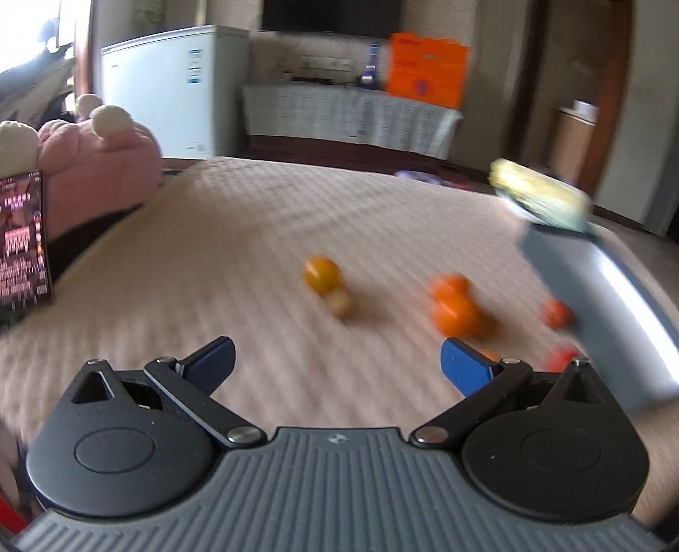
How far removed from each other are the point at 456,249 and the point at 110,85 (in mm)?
2128

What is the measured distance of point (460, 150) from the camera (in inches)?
79.02

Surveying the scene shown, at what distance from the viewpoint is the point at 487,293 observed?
1.048 ft

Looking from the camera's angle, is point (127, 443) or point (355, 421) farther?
point (355, 421)

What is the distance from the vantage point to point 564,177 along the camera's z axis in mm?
2568

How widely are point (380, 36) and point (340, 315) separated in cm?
202.1

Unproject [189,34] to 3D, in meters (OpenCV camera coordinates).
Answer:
(-0.783, -1.219, 1.191)

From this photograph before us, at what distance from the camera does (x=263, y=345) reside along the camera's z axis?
237mm

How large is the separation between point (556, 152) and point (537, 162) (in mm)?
309

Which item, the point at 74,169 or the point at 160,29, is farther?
the point at 160,29

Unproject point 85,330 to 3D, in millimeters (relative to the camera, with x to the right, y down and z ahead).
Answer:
(-227, 58, 212)

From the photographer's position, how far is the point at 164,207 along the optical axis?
15.36 inches

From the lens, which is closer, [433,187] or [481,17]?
[433,187]

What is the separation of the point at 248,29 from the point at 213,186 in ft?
6.503

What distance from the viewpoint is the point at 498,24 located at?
56.77 inches

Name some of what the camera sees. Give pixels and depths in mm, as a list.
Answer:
- grey tray [603,297]: 329 mm
- yellow-orange fruit [321,274]: 283 mm
- quilted bed cover [212,238]: 345 mm
- corn cob [537,196]: 474 mm

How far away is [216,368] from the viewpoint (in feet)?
0.380

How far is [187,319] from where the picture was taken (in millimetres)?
246
